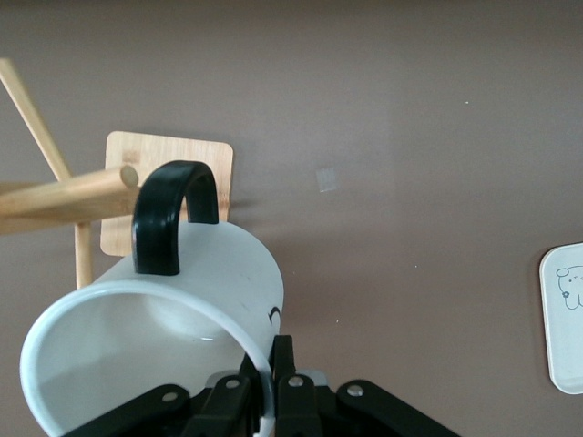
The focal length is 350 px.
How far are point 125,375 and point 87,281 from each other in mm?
100

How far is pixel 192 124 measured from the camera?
45.6 cm

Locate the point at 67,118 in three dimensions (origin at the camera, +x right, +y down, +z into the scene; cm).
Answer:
(-29.0, -13.3, 44.8)

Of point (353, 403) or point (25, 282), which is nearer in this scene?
point (353, 403)

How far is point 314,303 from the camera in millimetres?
484

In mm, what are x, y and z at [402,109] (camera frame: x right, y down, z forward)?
(143, -150, 468)

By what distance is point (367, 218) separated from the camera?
0.48 m

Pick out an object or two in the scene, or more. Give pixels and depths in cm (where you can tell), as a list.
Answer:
- rack peg [83,193]: 14.5 cm
- wooden rack [174,154]
- white cup [182,319]: 20.8 cm

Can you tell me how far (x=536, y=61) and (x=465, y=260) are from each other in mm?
285

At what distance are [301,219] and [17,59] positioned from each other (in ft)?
1.34

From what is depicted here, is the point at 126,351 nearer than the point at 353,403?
No

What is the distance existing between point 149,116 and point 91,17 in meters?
0.14

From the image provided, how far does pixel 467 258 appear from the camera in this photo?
19.27 inches

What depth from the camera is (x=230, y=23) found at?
44.8 centimetres

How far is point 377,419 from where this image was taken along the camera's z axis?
0.10 m

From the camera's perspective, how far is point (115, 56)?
17.50 inches

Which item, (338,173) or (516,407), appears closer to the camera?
(338,173)

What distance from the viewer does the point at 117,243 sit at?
45.6 centimetres
